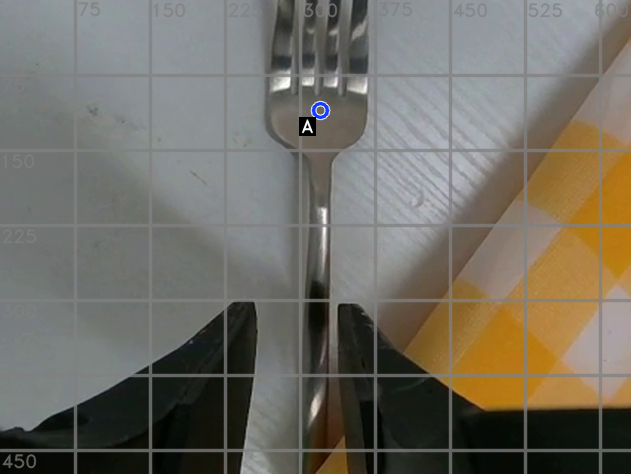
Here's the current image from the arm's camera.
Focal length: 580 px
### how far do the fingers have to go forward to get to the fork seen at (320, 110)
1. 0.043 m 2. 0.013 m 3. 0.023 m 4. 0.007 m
1

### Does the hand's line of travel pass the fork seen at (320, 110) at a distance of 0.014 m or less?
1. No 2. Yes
1

